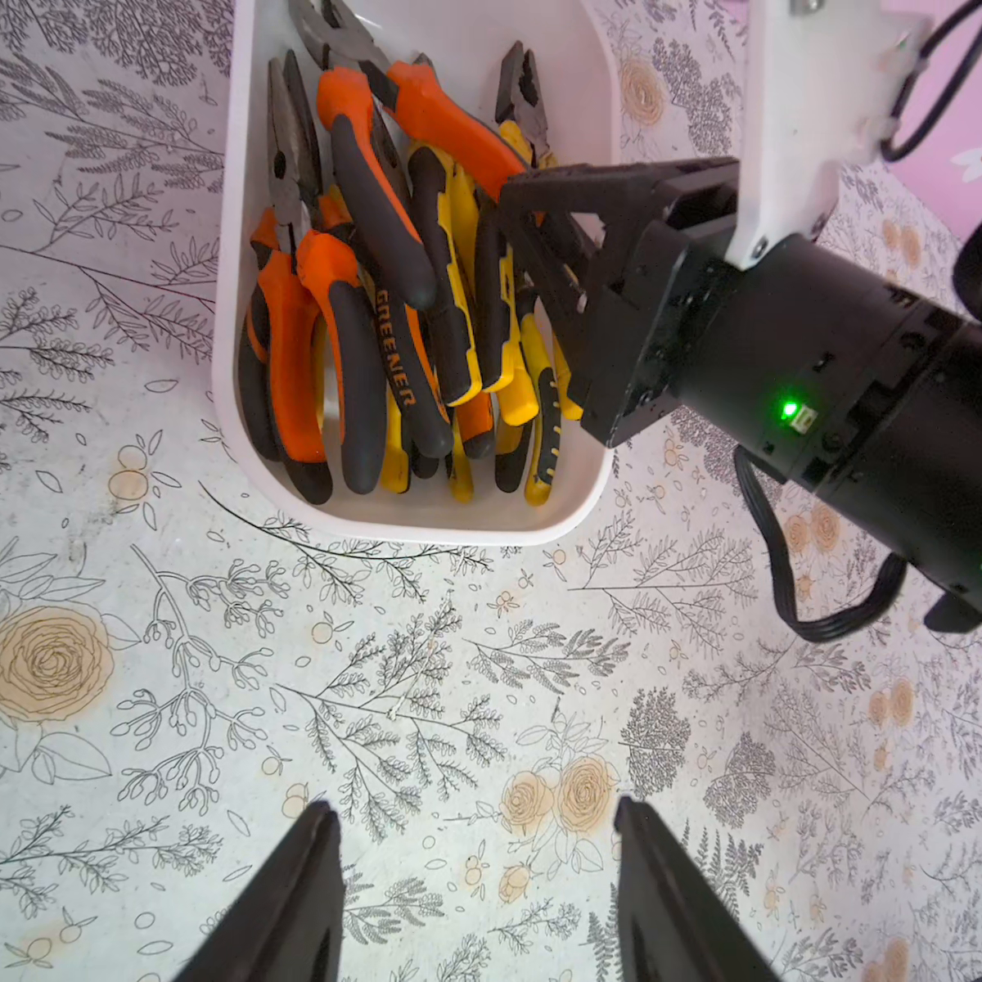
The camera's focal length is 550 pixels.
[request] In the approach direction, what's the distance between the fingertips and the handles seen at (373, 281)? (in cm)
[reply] 16.6 cm
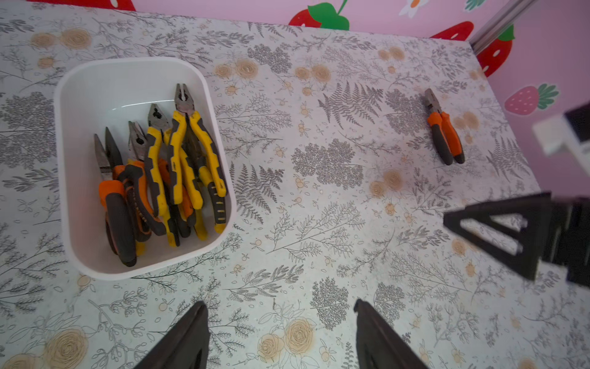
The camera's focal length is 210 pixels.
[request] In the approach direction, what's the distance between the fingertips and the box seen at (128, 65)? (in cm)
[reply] 23.6 cm
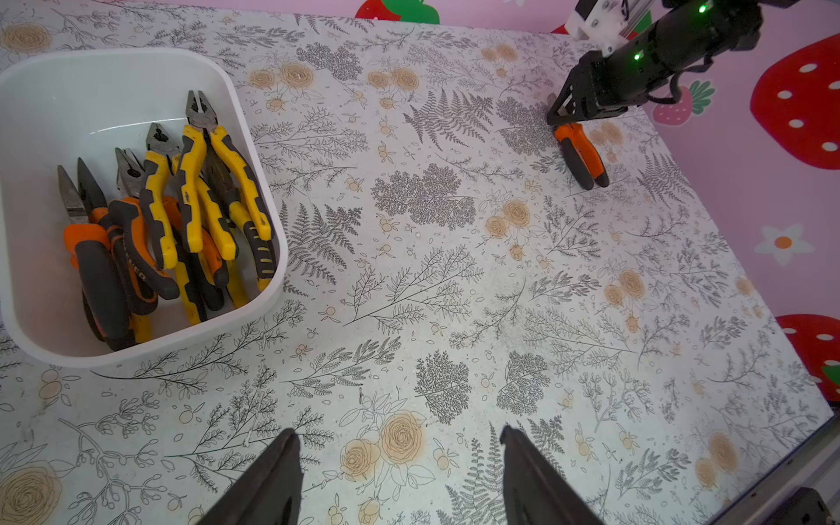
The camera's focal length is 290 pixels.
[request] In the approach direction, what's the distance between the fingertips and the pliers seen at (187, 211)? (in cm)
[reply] 15.3 cm
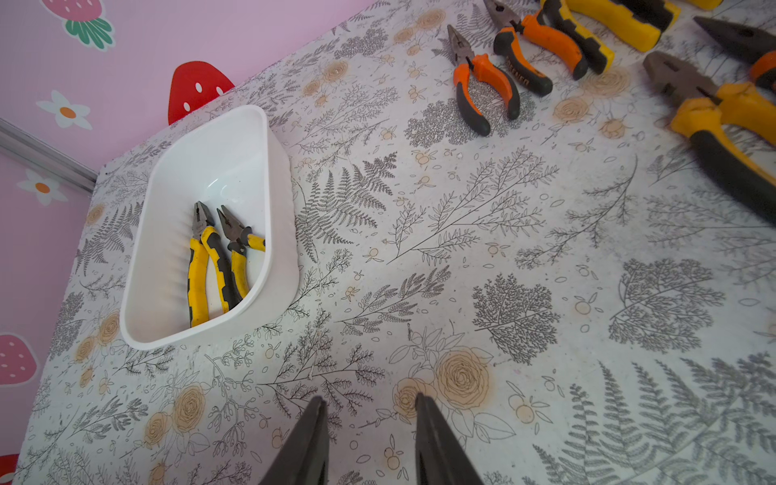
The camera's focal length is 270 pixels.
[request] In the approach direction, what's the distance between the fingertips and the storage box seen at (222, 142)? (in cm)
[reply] 29.2 cm
